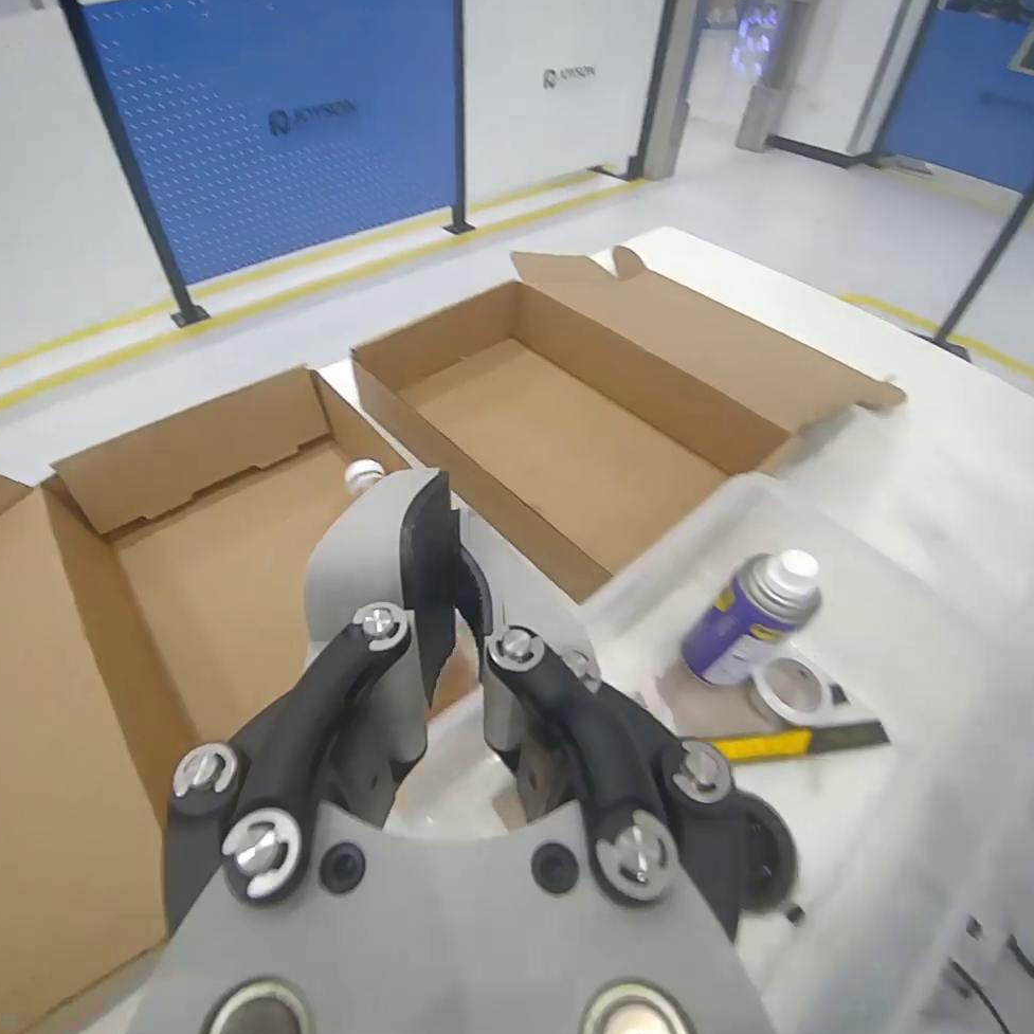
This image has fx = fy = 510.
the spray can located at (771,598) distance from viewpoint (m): 0.26
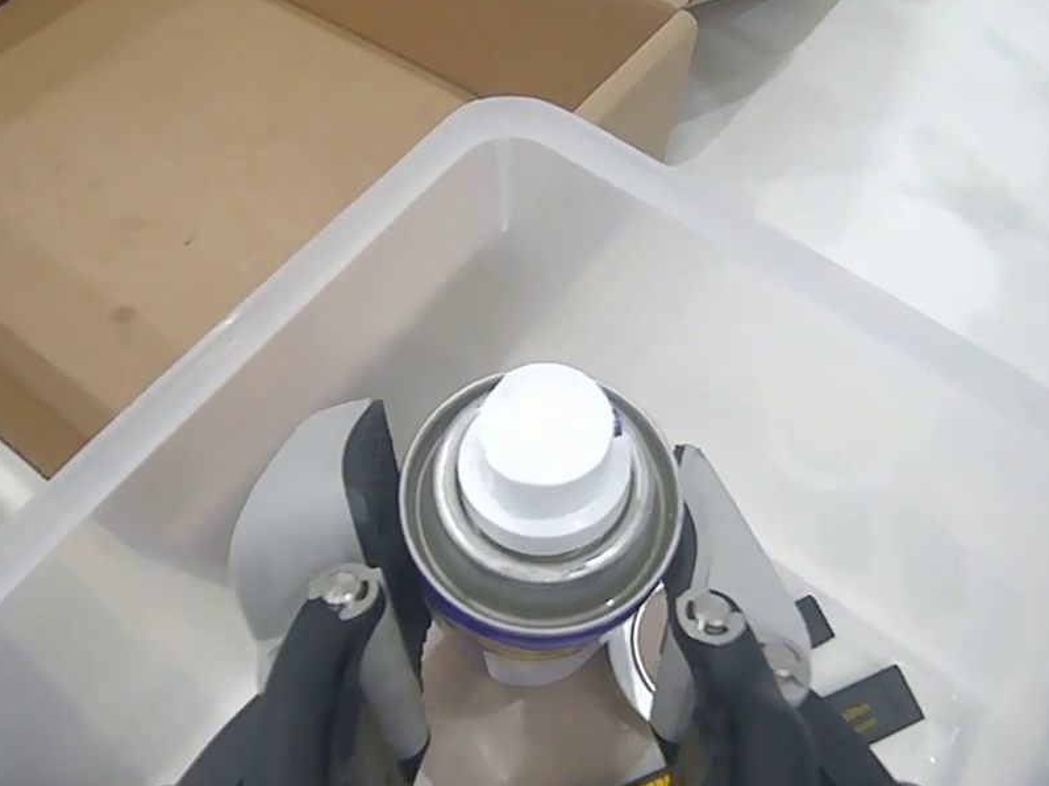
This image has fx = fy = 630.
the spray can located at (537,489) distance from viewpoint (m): 0.08
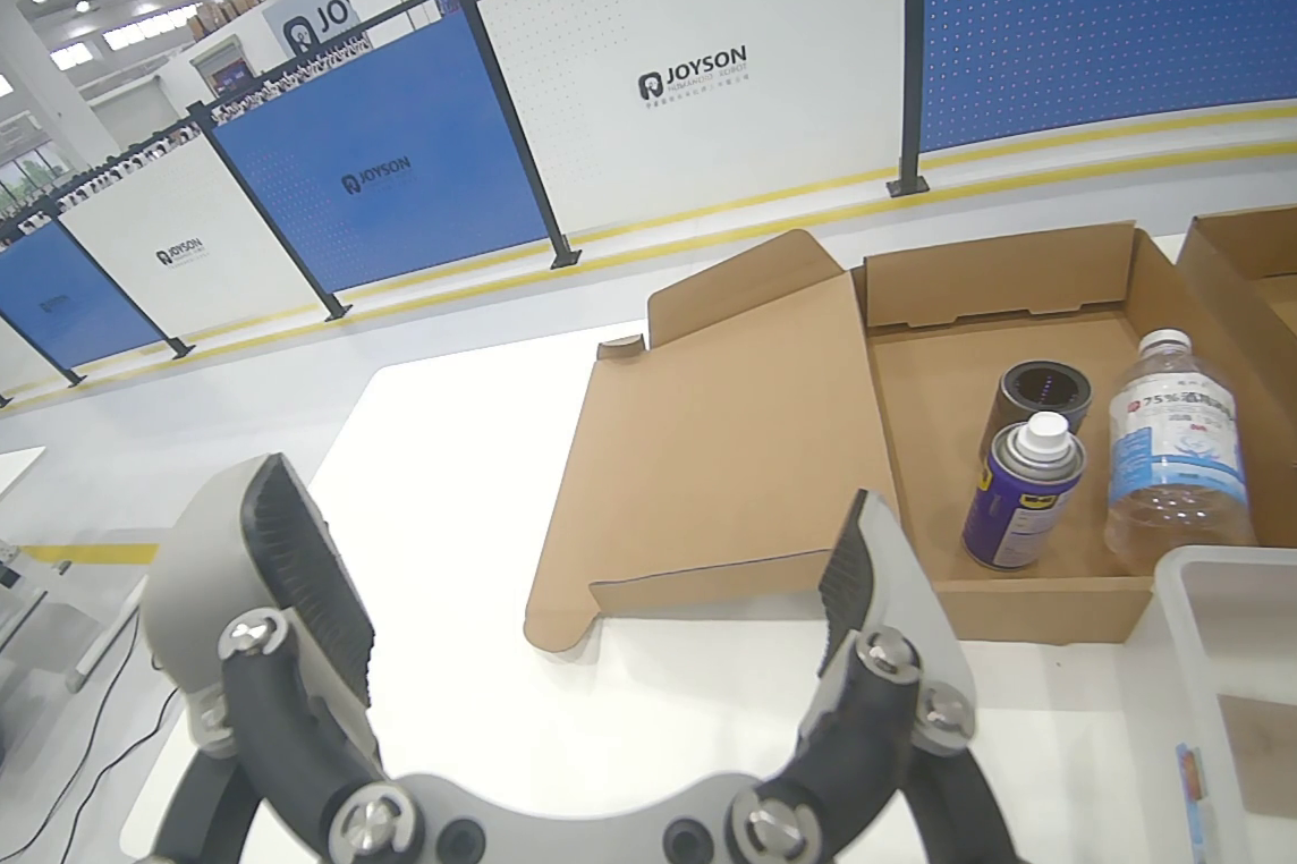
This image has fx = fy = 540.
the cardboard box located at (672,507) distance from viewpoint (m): 0.42
